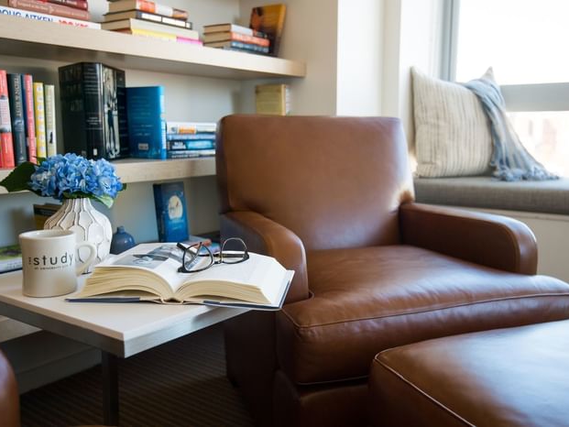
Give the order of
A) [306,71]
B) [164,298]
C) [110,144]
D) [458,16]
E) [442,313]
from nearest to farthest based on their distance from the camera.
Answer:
1. [164,298]
2. [442,313]
3. [110,144]
4. [306,71]
5. [458,16]

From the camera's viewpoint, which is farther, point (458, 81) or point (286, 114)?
point (458, 81)

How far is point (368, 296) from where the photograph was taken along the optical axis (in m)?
1.23

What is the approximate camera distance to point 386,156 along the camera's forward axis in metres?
1.90

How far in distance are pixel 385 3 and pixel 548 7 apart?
0.80 metres

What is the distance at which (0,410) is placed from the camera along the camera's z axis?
710mm

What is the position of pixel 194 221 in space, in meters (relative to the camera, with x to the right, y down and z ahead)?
(-0.39, 0.03, 2.37)

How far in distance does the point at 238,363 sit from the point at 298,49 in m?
1.45

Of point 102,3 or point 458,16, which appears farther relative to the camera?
point 458,16

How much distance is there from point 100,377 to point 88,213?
0.88 metres

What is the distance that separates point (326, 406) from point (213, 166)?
1.09 m

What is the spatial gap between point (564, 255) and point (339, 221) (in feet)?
3.18

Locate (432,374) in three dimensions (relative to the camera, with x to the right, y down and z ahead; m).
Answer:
(0.25, 0.27, 0.91)

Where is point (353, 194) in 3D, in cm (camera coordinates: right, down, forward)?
(23, -6, 180)

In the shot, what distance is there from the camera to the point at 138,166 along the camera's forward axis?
173cm

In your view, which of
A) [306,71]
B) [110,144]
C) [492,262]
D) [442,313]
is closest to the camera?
[442,313]

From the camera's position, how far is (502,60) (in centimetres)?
280

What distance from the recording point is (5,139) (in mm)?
1468

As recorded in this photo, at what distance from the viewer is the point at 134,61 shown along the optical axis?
1.91 meters

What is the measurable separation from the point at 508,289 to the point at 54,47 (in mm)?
1384

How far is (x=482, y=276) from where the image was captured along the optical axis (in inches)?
54.6

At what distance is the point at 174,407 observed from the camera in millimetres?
1625

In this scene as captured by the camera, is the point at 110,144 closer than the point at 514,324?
No
